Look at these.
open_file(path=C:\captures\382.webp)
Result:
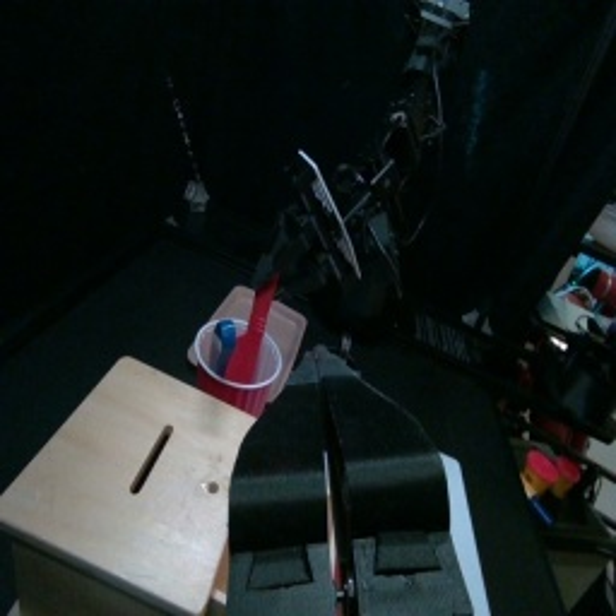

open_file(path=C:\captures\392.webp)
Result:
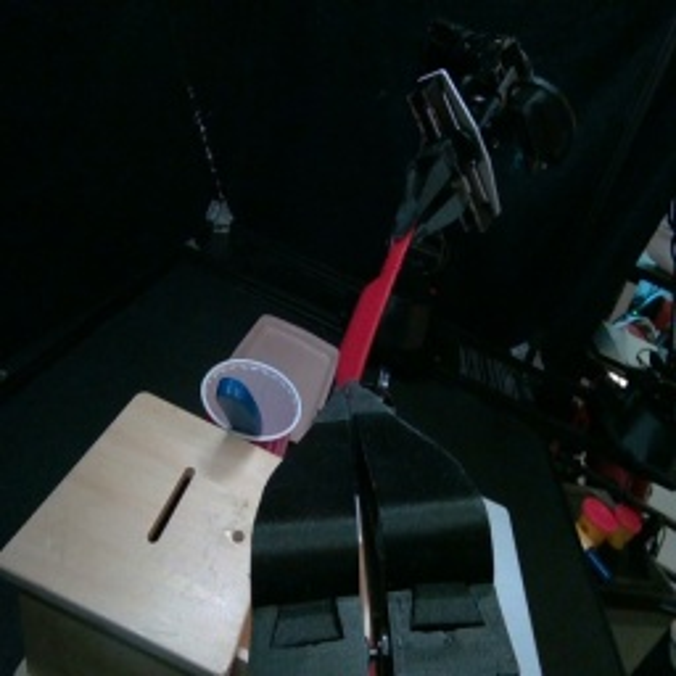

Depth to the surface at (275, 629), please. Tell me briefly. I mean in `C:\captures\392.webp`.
2.8 inches.
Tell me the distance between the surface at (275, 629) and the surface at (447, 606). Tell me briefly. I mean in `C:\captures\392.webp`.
Around 1.2 inches.
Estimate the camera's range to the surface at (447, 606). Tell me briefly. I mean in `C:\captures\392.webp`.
About 2.9 inches from the camera.
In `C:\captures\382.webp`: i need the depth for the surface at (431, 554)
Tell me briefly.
About 2.9 inches from the camera.
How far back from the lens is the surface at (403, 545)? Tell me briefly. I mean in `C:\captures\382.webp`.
I'd say 2.9 inches.
